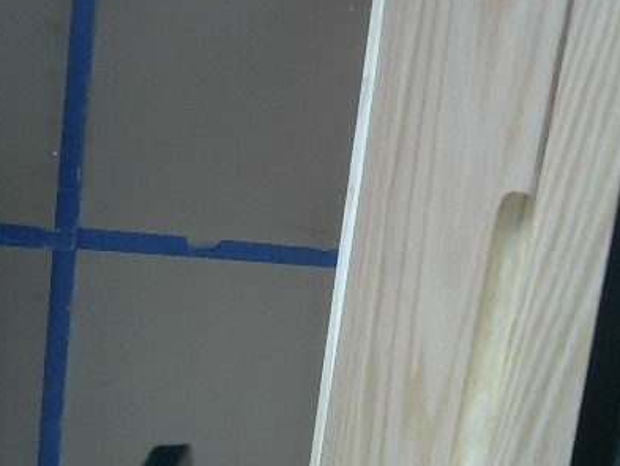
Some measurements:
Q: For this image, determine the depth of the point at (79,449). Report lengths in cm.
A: That's 35.9 cm.
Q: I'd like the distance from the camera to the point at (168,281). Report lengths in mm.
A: Looks like 358 mm.
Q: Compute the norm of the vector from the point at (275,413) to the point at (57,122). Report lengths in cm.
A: About 17.7 cm.
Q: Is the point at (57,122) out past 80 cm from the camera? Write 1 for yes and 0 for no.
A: 0
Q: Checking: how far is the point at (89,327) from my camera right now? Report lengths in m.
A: Around 0.351 m.
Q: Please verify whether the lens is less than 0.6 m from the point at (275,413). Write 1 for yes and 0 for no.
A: 1
